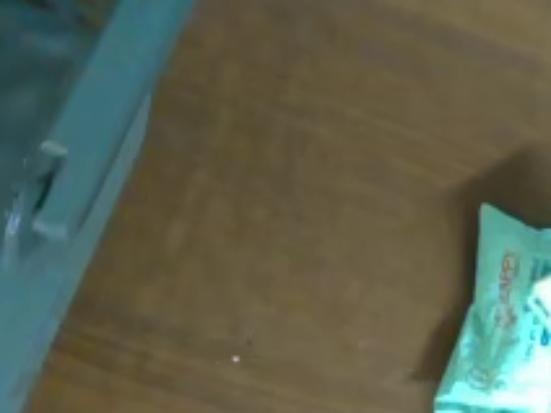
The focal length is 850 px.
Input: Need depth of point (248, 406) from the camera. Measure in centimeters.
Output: Close to 47.1 centimeters.
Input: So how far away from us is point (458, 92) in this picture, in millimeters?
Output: 523 millimeters or so.
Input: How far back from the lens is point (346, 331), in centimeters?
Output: Somewhere near 48.4 centimeters.
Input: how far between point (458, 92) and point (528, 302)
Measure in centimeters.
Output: Approximately 14.9 centimeters.
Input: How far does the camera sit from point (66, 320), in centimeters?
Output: Somewhere near 47.4 centimeters.
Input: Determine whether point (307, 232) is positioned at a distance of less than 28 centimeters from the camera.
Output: No
